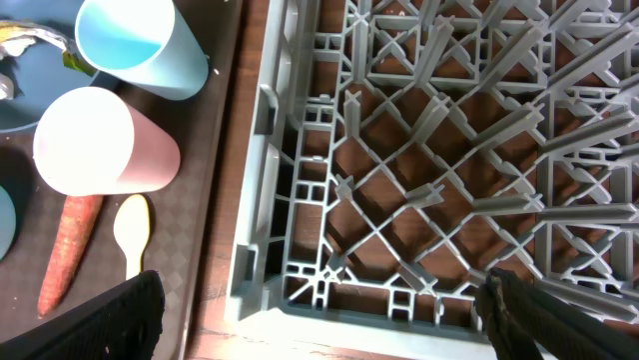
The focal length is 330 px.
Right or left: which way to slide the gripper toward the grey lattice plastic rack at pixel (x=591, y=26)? Right
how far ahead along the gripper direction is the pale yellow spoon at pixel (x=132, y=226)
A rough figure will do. 17 cm
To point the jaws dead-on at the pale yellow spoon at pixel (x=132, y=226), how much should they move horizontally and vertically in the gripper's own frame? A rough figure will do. Left by 17 cm / down by 9 cm
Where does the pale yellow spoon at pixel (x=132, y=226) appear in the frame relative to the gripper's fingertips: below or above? Above
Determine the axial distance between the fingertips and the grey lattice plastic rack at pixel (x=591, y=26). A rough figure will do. 22 cm
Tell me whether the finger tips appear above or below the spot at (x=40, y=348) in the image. Above
